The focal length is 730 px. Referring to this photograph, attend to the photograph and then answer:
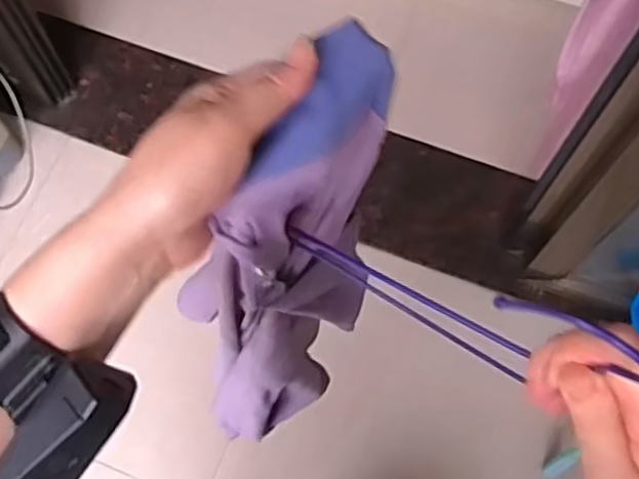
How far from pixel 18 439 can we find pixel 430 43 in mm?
1332

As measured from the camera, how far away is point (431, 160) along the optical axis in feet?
5.085

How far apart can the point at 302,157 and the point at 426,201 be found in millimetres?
1212

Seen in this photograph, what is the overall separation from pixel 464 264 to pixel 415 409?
32.9cm

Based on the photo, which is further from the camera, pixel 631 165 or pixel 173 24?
pixel 173 24

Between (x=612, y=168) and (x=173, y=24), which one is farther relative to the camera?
(x=173, y=24)

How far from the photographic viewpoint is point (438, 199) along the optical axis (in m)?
1.536

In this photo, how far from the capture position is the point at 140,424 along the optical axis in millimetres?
1173

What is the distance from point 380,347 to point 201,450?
0.367m

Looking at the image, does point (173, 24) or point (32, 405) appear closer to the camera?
point (32, 405)

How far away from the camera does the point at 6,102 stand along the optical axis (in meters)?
1.435

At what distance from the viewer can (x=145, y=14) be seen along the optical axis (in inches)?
63.37

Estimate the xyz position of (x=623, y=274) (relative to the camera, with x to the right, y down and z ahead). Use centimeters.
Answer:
(62.3, 7.2, 152.5)

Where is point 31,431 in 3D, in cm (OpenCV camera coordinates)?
(-12.1, 8.1, 30.4)

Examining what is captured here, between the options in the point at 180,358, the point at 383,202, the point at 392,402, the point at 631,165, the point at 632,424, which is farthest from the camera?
the point at 383,202

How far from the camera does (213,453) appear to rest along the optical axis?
1.309m

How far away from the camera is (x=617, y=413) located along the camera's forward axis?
12.00 inches

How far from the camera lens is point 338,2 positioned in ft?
4.890

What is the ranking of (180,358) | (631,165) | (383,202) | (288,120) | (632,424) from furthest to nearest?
1. (383,202)
2. (180,358)
3. (631,165)
4. (288,120)
5. (632,424)

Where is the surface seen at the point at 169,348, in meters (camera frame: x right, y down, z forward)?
(-0.237, 0.172, 1.150)

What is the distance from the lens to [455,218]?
5.017ft

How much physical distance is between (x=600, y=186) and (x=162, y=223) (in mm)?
912

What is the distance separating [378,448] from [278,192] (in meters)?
1.079
